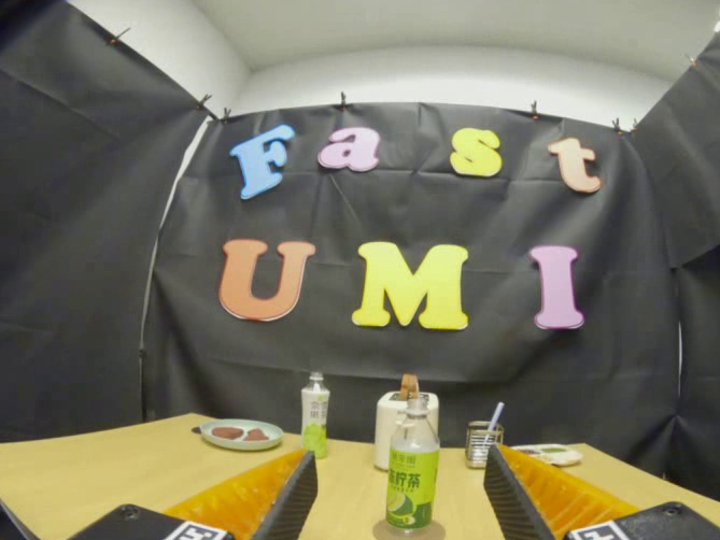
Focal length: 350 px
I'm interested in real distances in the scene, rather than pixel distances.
[request] So how far is point <435, 383> from point <240, 244>?
[reply] 79.5cm
[request] Measure point <203, 521> to point <645, 290>, straight line.
[reply] 114.8cm
[request] Looking at this photo, what's the depth of point <604, 109>?
[reply] 119.7cm
[request] i need the depth for point <645, 290>
[reply] 78.0cm
[request] Report the depth value at point <240, 244>.
[reply] 112.1cm
[request] Can you see whether point <210, 198> or point <435, 383> is farther from the camera?
[reply] point <210, 198>
[request] What depth would a depth sensor at the camera report for point <287, 246>?
[reply] 109.2cm
